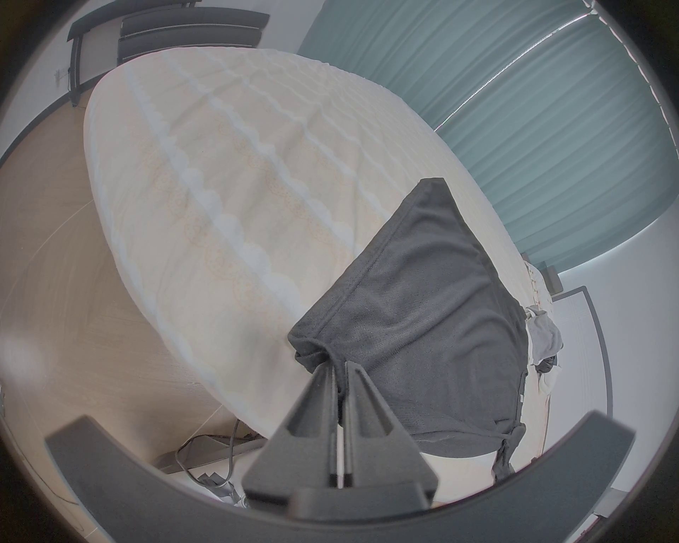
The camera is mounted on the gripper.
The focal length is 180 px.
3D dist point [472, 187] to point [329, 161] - 83.7 centimeters
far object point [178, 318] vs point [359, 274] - Point [359, 274]
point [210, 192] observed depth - 11.2 centimeters
